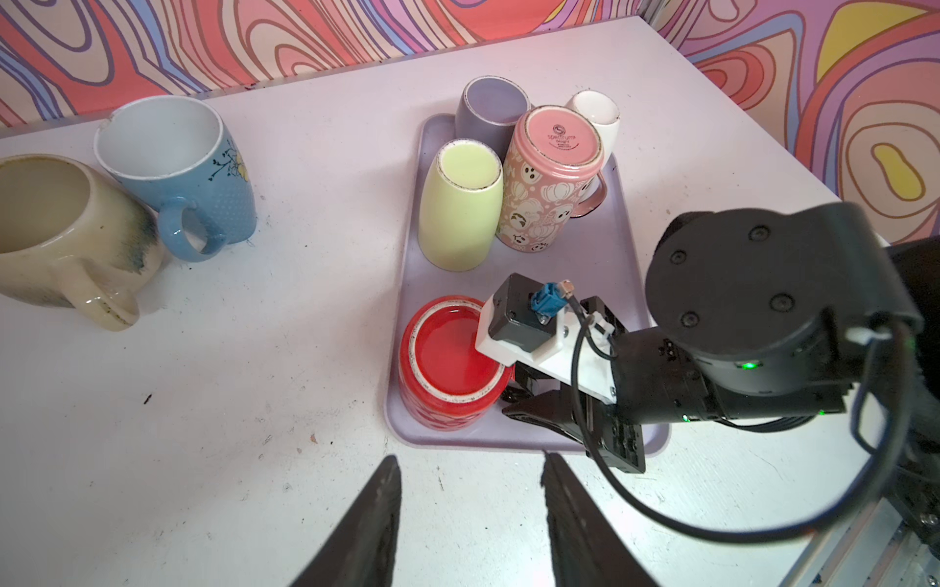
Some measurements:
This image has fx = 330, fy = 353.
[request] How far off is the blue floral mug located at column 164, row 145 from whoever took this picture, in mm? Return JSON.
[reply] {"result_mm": 280}
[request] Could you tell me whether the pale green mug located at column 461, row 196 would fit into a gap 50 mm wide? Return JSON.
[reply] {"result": false}
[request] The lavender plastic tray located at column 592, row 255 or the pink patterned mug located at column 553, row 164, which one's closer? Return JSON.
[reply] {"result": "pink patterned mug"}
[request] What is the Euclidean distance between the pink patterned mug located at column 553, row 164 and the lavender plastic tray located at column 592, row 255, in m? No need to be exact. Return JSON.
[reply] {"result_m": 0.15}
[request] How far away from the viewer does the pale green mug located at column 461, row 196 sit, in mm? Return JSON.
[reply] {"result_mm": 271}
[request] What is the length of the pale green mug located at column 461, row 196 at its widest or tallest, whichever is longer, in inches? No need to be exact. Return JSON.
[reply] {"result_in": 5}
